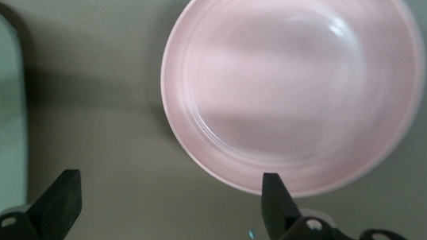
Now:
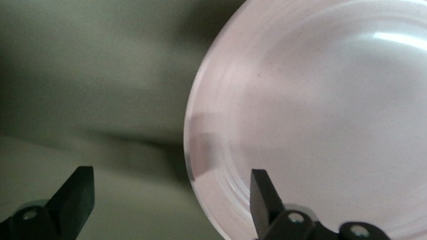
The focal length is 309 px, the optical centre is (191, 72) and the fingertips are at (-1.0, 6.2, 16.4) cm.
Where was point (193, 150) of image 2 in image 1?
[171, 112]
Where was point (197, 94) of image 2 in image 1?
[165, 72]
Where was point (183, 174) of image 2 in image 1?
[169, 131]
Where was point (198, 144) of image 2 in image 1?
[174, 106]
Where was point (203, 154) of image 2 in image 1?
[178, 113]
